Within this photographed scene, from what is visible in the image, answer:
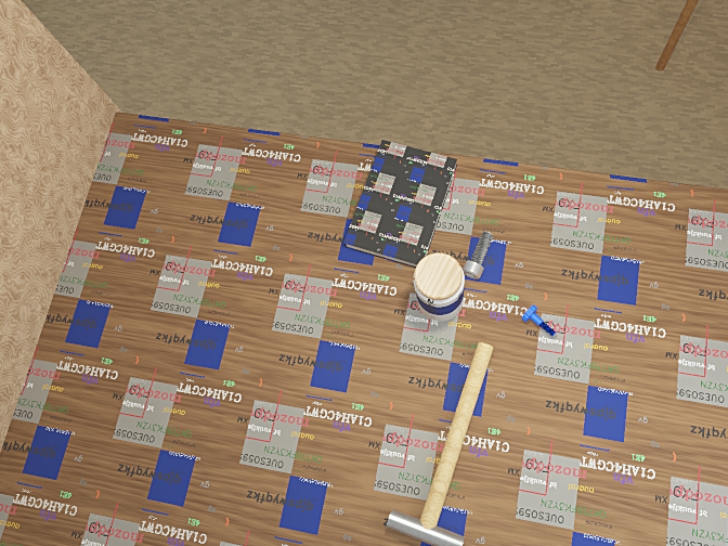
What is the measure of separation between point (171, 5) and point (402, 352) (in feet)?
6.345

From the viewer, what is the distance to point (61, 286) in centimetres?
116.9

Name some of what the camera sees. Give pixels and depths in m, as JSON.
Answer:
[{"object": "bolt", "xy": [537, 320], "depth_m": 1.022}, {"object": "jar", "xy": [439, 286], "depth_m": 0.940}, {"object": "book", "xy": [401, 204], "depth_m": 1.107}]

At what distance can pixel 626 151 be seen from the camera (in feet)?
6.790

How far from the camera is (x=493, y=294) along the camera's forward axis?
1.064 meters

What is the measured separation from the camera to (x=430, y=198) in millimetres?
1103

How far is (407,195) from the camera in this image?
111.0 centimetres

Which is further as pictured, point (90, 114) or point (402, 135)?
point (402, 135)

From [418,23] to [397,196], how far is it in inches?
55.47

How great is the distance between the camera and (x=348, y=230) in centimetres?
110.7

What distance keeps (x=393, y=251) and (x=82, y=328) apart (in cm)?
53.3

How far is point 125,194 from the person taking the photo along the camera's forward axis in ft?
3.956

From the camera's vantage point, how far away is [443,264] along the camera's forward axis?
3.111ft

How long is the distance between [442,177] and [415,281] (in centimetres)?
24.4

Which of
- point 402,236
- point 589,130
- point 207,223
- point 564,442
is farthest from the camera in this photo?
point 589,130

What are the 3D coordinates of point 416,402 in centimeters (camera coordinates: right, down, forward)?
(8.1, 19.9, 103.0)

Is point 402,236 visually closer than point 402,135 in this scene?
Yes

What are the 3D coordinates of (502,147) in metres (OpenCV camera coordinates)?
(0.442, -0.400, 2.129)
